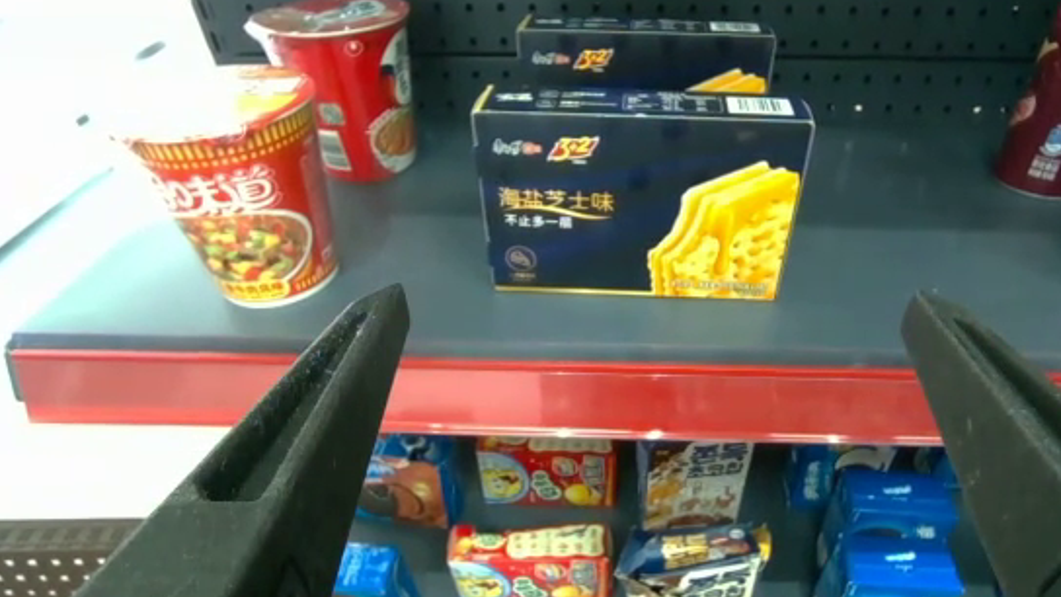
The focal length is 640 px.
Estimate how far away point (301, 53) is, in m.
0.379
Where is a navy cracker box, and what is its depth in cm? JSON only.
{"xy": [644, 192], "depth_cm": 30.4}
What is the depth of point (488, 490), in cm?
69.8
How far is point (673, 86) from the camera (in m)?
0.397
